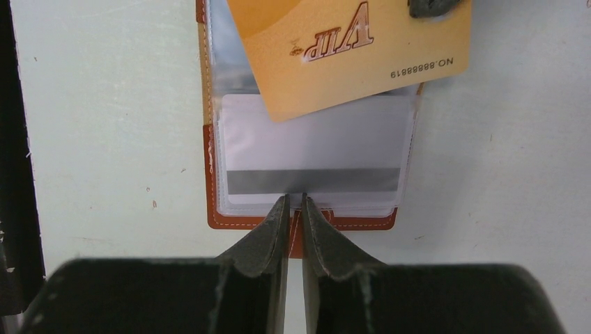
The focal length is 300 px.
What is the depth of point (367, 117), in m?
0.138
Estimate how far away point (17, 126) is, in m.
0.133
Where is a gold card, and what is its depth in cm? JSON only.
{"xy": [337, 51], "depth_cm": 11.7}
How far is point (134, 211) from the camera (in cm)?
15.5
